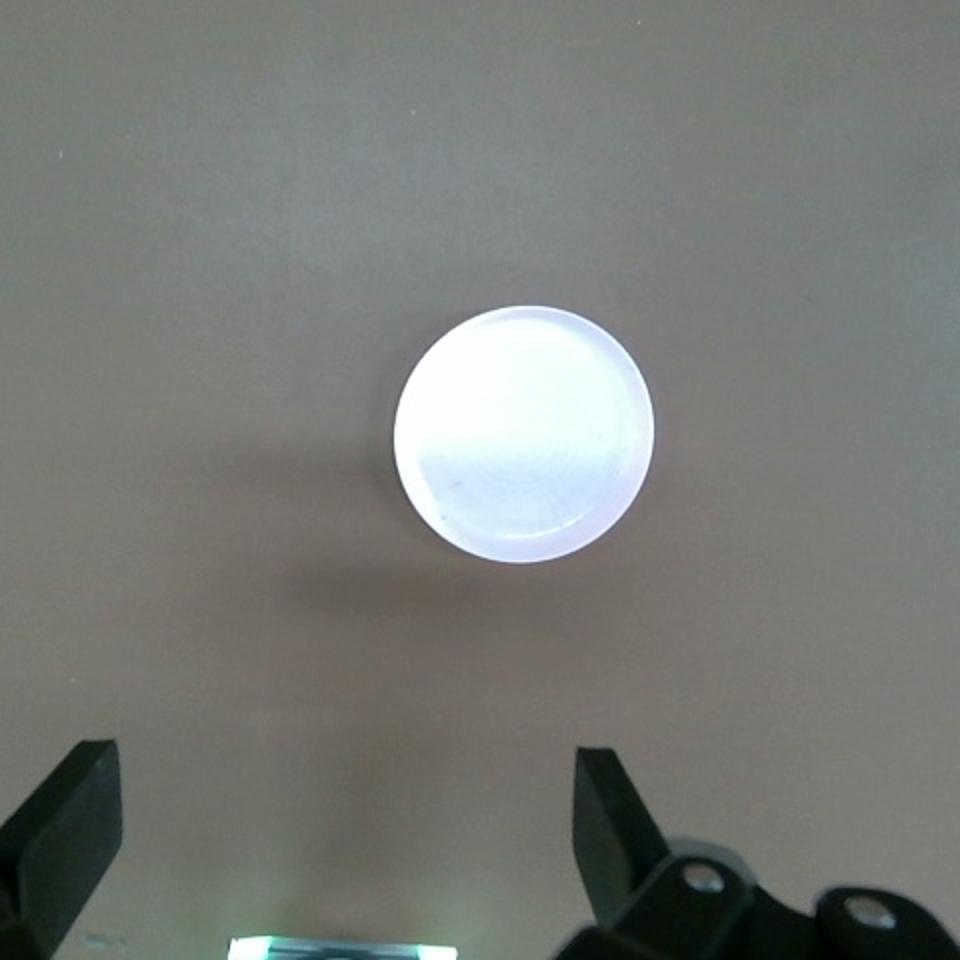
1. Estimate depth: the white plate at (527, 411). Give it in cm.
The white plate at (527, 411) has a depth from the camera of 56.3 centimetres.
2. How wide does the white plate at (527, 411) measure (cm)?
The span of the white plate at (527, 411) from edge to edge is 18.5 centimetres.
